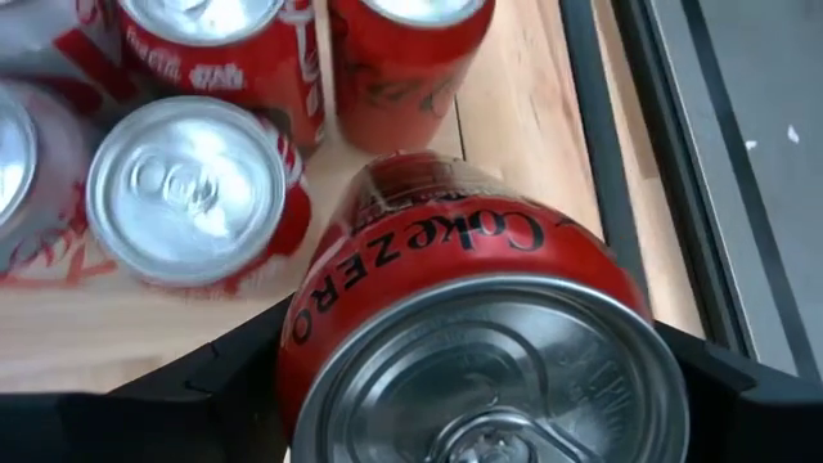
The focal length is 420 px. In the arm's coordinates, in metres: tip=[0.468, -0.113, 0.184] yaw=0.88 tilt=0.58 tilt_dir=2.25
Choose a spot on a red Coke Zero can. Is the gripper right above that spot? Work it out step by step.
Red Coke Zero can: pixel (463, 322)
Spot straight below the gripper: (450, 304)
Offset right in the picture ≈ -0.008 m, ignoring height (the point only appears right of the landing spot because of the viewpoint)
Offset up in the picture ≈ -0.004 m
Picture right, in the arm's axes = (cos(yaw), sin(yaw)) = (cos(0.88), sin(0.88)) = (0.637, 0.771)
Picture up, in the arm's axes = (-sin(yaw), cos(yaw)) = (-0.771, 0.637)
Move = offset right × picture right + offset up × picture up = -0.008 × (0.637, 0.771) + (-0.004) × (-0.771, 0.637) = (-0.002, -0.009) m
Target = tip + move = (0.468, -0.113) + (-0.002, -0.009) = (0.466, -0.122) m
Distance to move = √((-0.002)² + (-0.009)²) = 0.009 m
Lined up (within 0.02 m)? 0.009 < 0.02, so yes
